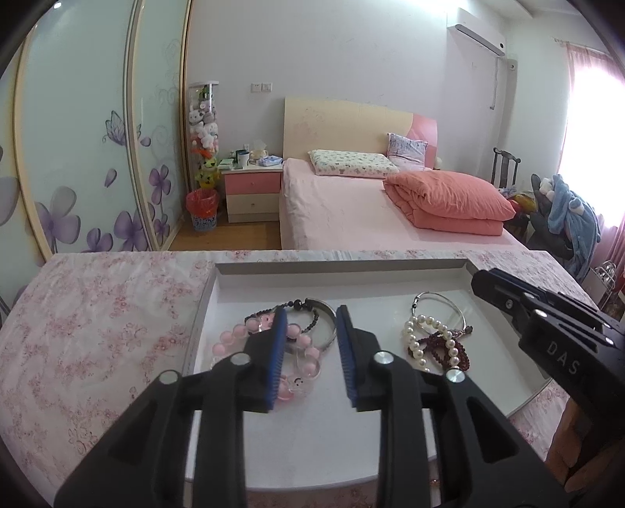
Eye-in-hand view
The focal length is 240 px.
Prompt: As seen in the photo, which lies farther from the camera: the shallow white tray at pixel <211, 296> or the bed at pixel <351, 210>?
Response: The bed.

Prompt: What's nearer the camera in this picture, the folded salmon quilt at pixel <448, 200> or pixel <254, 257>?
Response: Pixel <254, 257>.

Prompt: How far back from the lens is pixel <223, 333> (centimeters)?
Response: 19.8 cm.

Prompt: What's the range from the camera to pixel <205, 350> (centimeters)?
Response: 18.2 cm.

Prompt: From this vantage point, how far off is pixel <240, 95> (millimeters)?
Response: 1628 mm.

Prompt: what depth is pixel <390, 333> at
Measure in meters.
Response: 0.219 m.

